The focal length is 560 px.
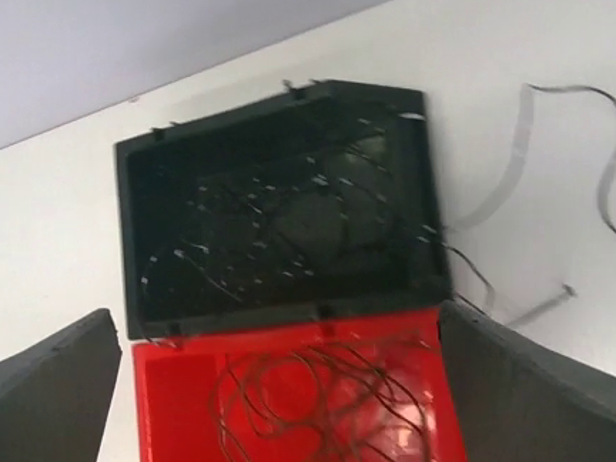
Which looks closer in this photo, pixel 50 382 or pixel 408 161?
pixel 50 382

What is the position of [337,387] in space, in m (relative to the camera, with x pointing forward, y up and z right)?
(0.342, -0.097, 0.018)

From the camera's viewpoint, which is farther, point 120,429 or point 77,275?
point 77,275

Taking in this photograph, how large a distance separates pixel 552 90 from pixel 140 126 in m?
0.29

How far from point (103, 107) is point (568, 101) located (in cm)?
33.4

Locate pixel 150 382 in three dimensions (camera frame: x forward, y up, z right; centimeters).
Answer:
(31.2, -8.7, -9.0)

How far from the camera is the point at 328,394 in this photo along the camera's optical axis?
0.34 m

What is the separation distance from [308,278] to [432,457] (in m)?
0.13

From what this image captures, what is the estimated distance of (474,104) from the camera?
1.094 ft

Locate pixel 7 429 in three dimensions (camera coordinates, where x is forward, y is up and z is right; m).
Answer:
(0.085, -0.032, -0.048)

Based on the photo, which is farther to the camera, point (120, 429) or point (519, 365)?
point (120, 429)

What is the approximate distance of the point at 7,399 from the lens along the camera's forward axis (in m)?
0.09

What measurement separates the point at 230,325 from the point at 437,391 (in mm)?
112

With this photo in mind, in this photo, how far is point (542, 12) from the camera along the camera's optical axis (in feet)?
1.06

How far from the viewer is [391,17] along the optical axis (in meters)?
0.36

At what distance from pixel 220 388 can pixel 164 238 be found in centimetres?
10.5

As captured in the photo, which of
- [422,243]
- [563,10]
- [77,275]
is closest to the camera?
[422,243]

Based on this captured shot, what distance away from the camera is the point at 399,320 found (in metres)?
0.27

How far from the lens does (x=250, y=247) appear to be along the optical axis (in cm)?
37.6

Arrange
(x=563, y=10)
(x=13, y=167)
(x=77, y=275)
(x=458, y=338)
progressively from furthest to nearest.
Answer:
(x=13, y=167)
(x=77, y=275)
(x=563, y=10)
(x=458, y=338)

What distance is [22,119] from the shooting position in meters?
0.44

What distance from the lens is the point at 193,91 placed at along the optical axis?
0.41 metres

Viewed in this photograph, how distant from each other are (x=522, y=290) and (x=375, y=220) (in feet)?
0.30
